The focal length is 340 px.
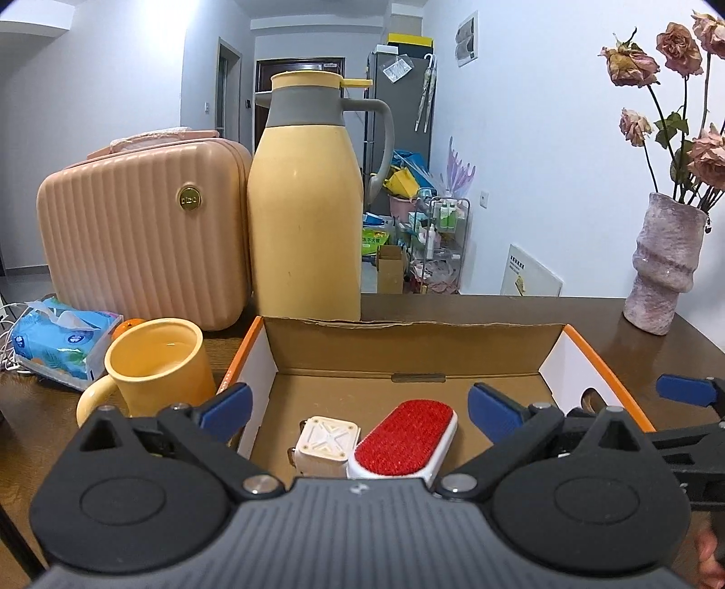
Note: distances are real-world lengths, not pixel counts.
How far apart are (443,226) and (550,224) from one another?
77.5 centimetres

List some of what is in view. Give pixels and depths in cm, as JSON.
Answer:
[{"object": "small cream square adapter", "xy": [326, 442], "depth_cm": 23.1}]

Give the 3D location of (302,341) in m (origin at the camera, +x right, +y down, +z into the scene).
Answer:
(-0.058, 0.039, 0.329)

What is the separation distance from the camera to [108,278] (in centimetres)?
33.9

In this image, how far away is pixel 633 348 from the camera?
0.404 m

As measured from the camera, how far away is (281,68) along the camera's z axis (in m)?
3.624

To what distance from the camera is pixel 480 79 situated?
1.561 metres

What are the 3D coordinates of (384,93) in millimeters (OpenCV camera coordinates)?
(192, -1743, 2436)

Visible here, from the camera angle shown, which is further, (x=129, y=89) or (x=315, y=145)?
(x=129, y=89)

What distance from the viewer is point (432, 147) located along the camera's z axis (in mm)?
2628

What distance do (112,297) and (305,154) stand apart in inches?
11.89

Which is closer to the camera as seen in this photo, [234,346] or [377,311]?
[234,346]

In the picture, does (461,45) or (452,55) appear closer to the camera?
(461,45)

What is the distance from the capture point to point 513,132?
1315 mm

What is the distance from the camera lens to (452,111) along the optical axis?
2078mm

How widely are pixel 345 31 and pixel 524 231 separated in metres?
3.951

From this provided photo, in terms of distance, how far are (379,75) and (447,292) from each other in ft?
6.177

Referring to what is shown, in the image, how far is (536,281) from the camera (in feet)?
3.940
